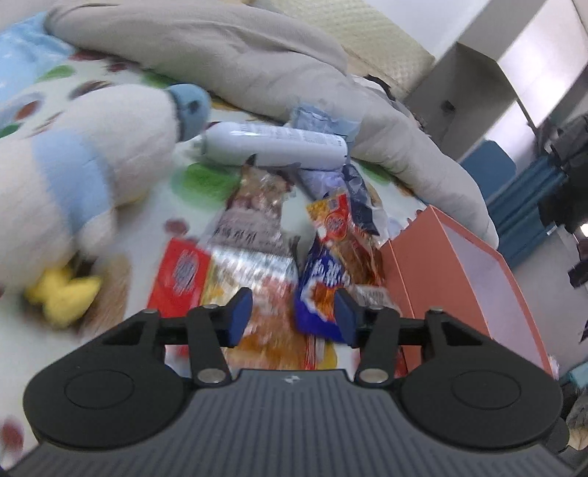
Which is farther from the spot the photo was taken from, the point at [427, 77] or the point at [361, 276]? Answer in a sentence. I think the point at [427, 77].
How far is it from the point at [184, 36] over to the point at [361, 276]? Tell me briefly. Just about 47.8 centimetres.
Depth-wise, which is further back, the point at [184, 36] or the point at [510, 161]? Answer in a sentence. The farther one is the point at [510, 161].
